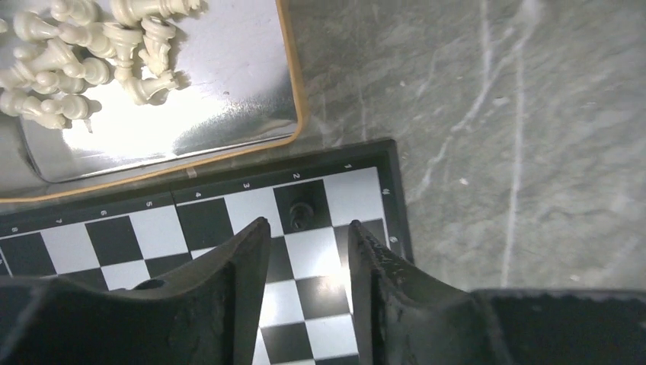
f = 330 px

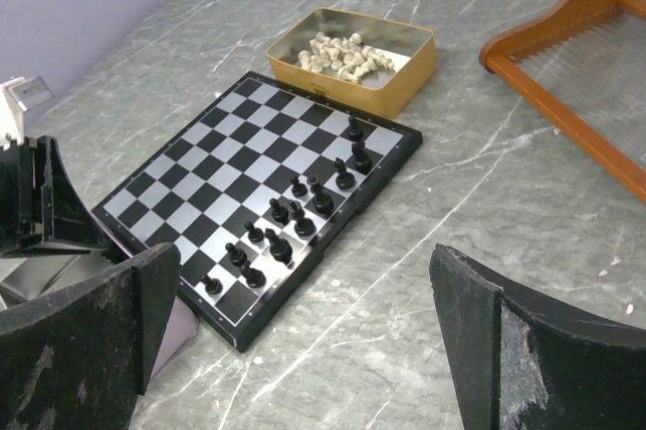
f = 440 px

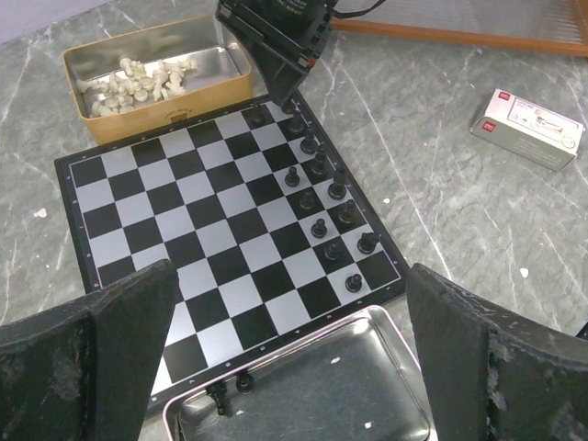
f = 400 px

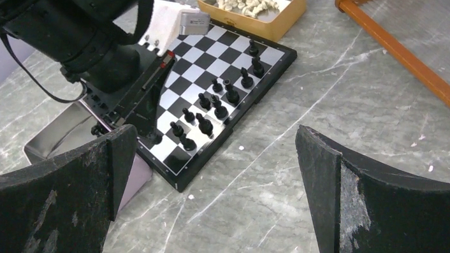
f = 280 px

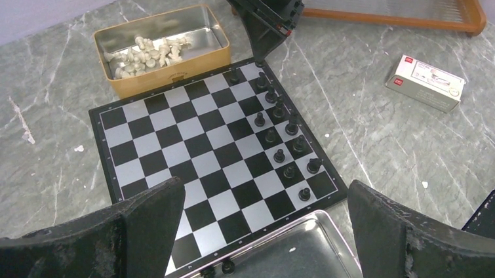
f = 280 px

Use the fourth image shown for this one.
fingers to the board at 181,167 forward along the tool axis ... 0.090 meters
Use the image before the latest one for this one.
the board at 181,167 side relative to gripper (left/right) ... left
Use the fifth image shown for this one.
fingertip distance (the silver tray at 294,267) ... 0.235 meters
